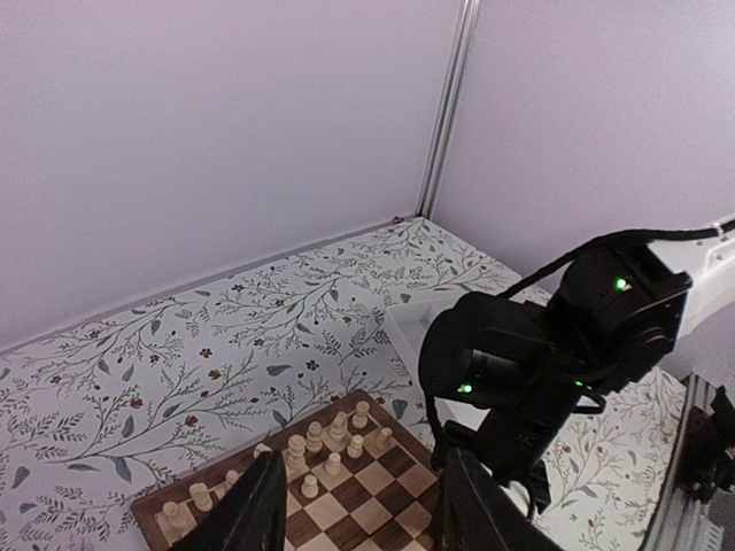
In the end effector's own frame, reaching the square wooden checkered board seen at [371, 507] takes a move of 0.6 centimetres to the right, 25.3 centimetres down and 13.3 centimetres forward.
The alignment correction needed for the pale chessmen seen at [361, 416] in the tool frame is 0.5 centimetres to the left and 22.5 centimetres down.
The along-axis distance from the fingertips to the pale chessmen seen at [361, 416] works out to 23.1 centimetres.
